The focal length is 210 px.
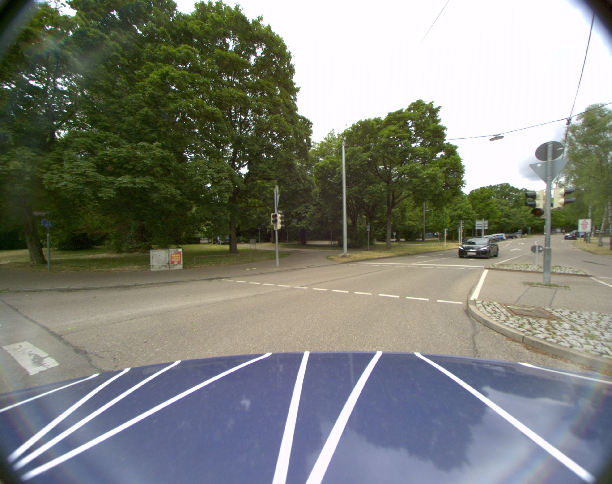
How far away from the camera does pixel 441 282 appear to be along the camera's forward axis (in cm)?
876

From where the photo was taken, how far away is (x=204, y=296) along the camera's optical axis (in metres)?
7.76

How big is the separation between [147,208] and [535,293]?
15.2 metres

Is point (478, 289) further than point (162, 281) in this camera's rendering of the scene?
No

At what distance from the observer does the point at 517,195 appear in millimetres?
79248

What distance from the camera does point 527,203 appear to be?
6934 millimetres

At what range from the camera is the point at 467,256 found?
16.2m

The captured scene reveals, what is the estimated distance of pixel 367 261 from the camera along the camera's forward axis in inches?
638

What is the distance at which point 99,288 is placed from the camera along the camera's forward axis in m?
8.13

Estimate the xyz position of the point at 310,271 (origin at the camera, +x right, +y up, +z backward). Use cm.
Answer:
(16, -149, -1176)

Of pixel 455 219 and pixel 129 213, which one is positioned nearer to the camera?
pixel 129 213

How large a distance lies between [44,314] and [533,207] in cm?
1415

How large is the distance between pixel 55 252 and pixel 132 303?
92.4ft

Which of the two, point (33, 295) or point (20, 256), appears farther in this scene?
point (20, 256)

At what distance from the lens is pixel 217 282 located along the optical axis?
31.3 ft

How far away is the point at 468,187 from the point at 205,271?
21.5m

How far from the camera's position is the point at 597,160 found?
18.4 metres

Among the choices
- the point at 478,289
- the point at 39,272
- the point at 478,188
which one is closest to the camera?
the point at 478,289

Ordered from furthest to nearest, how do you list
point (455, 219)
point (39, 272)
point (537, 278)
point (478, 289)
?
point (455, 219)
point (39, 272)
point (537, 278)
point (478, 289)

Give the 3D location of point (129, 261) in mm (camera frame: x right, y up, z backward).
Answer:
(-12926, -1216, -15588)

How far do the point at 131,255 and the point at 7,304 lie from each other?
47.2 feet

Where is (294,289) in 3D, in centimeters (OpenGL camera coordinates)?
(-46, -158, -755)

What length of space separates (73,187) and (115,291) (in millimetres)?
3889
